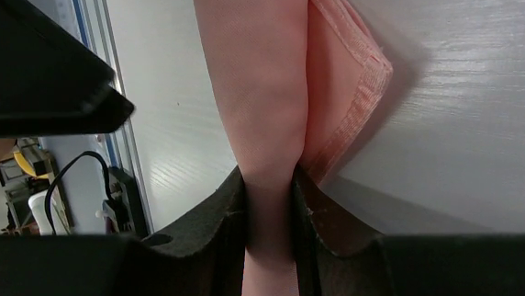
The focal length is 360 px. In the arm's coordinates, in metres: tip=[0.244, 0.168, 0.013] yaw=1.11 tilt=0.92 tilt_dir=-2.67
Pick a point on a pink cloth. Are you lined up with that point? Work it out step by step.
Pink cloth: pixel (299, 73)
Going straight down, the gripper lands at: (285, 166)
Error right in the picture ≈ 0.019 m
Error up in the picture ≈ 0.046 m
Picture right, in the arm's axes = (cos(yaw), sin(yaw)) = (cos(1.11), sin(1.11)) = (0.445, 0.896)
Picture up, in the arm's axes = (-sin(yaw), cos(yaw)) = (-0.896, 0.445)
Move = error right · picture right + error up · picture up = 0.019 · (0.445, 0.896) + 0.046 · (-0.896, 0.445) = (-0.033, 0.037) m
New position = tip + move = (0.244, 0.168) + (-0.033, 0.037) = (0.211, 0.205) m
Distance to move = √((-0.033)² + 0.037²) = 0.050 m
Lined up (within 0.02 m)? 0.050 ≥ 0.02, so no
